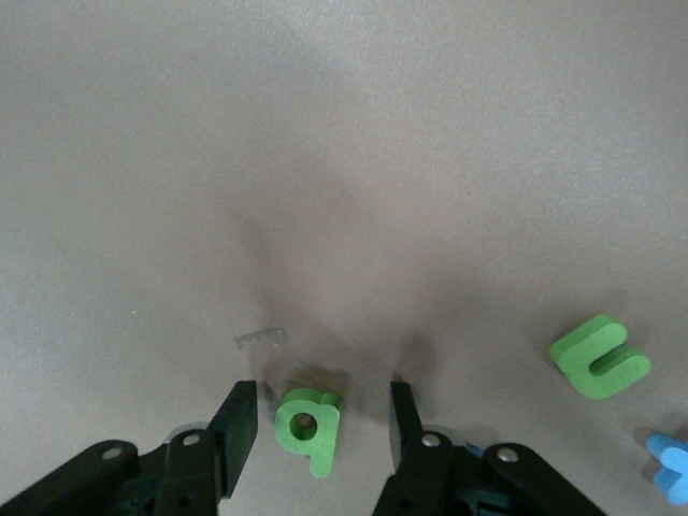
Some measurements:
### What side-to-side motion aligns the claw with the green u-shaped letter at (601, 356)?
right by 9.9 cm

